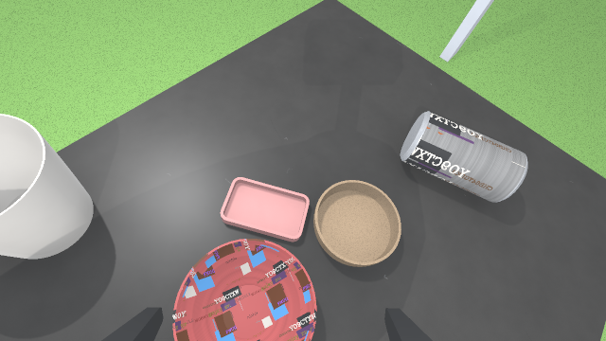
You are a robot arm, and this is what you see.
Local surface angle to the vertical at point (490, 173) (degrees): 40°
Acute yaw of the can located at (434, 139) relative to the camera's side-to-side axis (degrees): 25°
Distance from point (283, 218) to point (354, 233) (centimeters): 7.8 cm
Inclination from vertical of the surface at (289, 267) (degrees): 42°
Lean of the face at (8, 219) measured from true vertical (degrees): 4°
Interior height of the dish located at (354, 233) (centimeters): 1.8 cm
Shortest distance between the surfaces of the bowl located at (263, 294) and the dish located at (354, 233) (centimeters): 3.4 cm
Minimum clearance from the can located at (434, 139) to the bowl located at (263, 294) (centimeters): 17.6 cm
